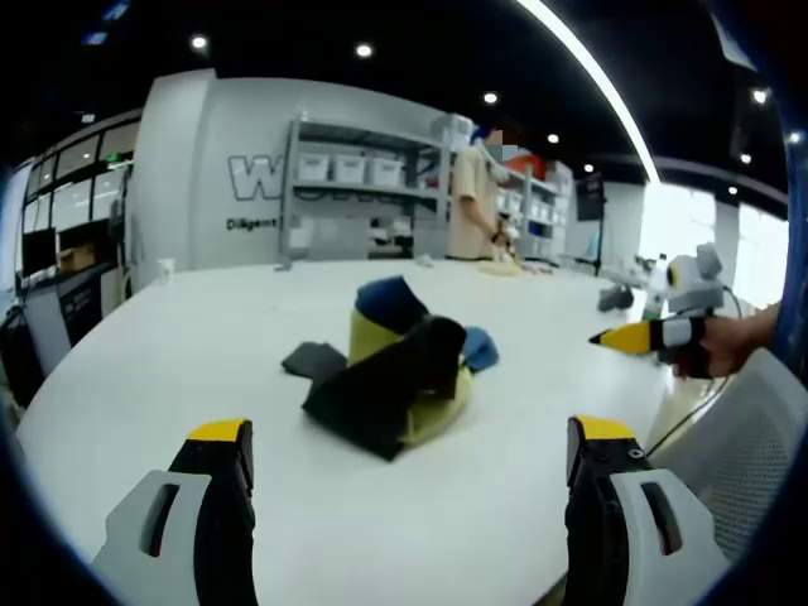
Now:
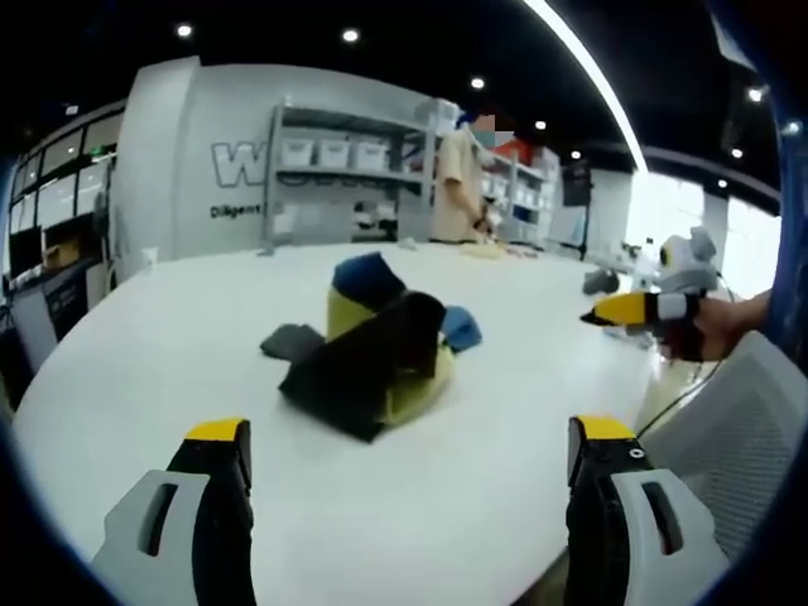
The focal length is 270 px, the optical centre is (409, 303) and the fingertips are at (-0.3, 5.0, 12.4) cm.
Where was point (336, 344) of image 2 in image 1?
[359, 366]
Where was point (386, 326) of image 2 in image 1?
[409, 349]
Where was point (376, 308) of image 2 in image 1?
[400, 332]
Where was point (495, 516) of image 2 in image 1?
[509, 532]
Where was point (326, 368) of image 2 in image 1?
[348, 387]
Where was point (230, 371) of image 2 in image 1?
[250, 387]
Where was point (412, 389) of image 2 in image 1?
[432, 410]
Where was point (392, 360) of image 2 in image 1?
[413, 382]
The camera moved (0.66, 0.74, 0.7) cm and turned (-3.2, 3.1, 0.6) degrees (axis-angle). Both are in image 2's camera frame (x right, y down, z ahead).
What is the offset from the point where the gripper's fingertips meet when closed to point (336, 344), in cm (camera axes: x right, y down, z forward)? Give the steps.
Match in image 1: (359, 366)
Lens distortion: too large to triangulate
Estimated depth ≈ 20.4 cm
Right of the camera ≈ -5.7 cm
Down from the camera ≈ 3.2 cm
Offset = (right, down, depth) - fingertips = (-5.7, 3.2, 20.4) - (-0.3, 5.0, 12.4) = (-5.4, -1.8, 8.0) cm
Between the fingers? no
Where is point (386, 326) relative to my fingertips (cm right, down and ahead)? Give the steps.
Match in image 1: (409, 349)
Lens distortion: too large to triangulate
Estimated depth ≈ 20.8 cm
Right of the camera = (x - centre x) * depth / focal length = (386 - 409) * 20.8 / 270 = -1.8 cm
Down from the camera = (y - centre y) * depth / focal length = (326 - 303) * 20.8 / 270 = 1.8 cm
Offset = (right, down, depth) - fingertips = (-1.8, 1.8, 20.8) - (-0.3, 5.0, 12.4) = (-1.5, -3.2, 8.4) cm
Between the fingers? no
